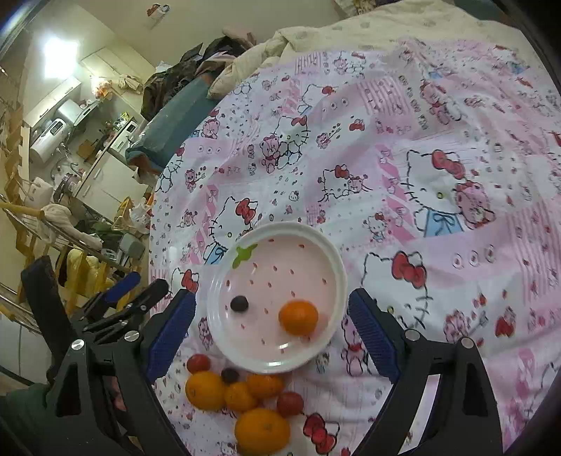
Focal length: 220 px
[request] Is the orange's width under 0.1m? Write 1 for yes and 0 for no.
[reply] 1
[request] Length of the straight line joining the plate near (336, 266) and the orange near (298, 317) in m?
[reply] approximately 0.073m
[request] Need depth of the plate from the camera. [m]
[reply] approximately 0.238m
